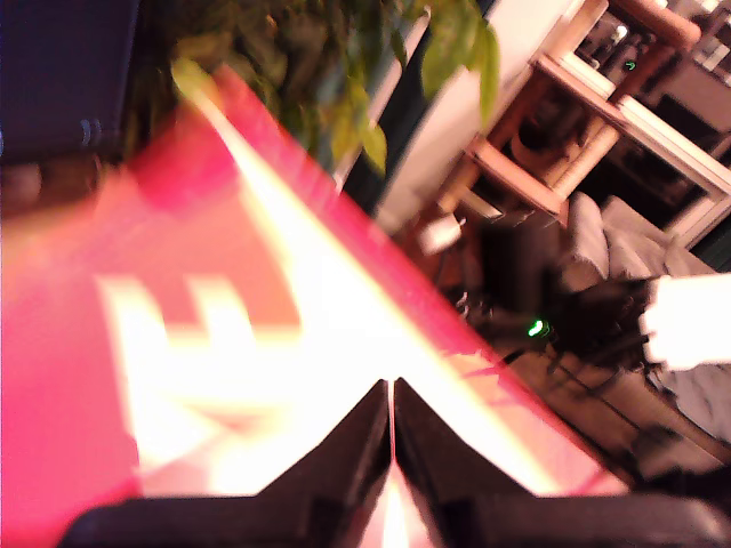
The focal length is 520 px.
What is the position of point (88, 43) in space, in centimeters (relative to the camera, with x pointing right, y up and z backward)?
(-19.8, 16.5, -35.5)

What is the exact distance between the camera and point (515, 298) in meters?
0.426

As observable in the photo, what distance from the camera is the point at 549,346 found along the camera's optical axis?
0.438m

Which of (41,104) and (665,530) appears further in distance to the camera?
(41,104)

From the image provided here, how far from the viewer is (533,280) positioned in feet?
1.372

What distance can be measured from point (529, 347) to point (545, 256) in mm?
82

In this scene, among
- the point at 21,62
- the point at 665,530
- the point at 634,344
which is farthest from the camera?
the point at 634,344

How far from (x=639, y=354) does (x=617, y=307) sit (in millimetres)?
39

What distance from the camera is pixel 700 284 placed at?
376 millimetres

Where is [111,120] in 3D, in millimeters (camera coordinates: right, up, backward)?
(-210, 129, -408)

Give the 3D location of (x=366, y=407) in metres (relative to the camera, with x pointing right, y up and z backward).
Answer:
(-0.003, -0.027, -0.112)

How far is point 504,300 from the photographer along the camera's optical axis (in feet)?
1.422

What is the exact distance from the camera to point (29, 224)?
1.588 feet

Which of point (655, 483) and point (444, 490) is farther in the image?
point (655, 483)

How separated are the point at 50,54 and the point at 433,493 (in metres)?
0.385

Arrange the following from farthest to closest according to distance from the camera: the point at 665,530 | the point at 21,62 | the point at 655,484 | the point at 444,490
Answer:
the point at 655,484, the point at 21,62, the point at 444,490, the point at 665,530

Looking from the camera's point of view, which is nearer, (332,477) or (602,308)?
(332,477)

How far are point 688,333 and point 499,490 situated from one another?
1.163 ft

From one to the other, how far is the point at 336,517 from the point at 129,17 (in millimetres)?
409

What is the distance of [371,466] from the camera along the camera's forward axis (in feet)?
0.311

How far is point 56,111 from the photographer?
0.364m

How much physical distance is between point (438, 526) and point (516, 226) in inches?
14.21

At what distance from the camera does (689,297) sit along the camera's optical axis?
0.370 meters
